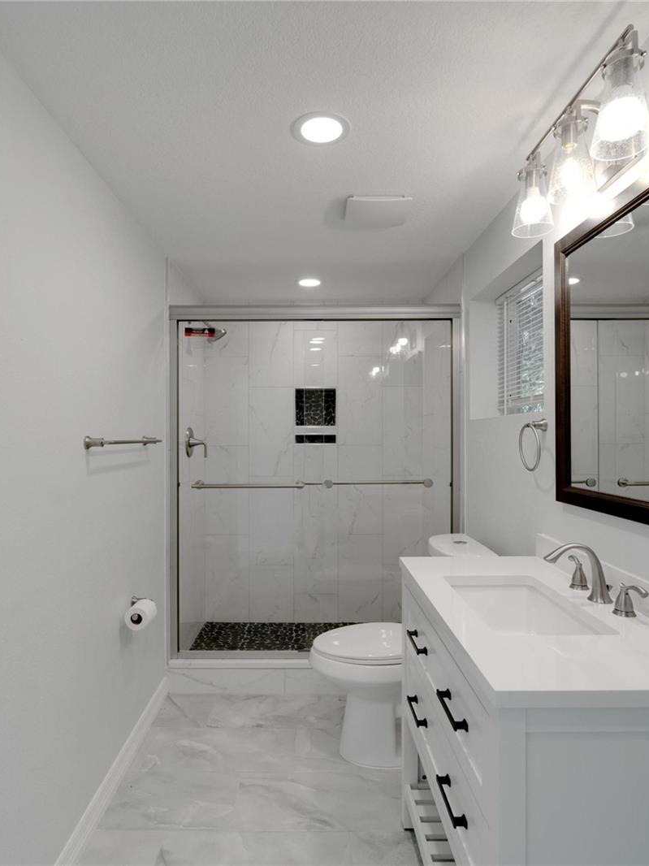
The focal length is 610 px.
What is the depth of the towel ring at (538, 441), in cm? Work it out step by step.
Endpoints: (540, 419), (530, 472)
Physical size ≈ 19.3 cm
Size in pixels = √((540 - 530)² + (472 - 419)²) = 54 px
Depth = focal length · physical size / size in pixels = 610 · 19.3 / 54 = 218.0 cm
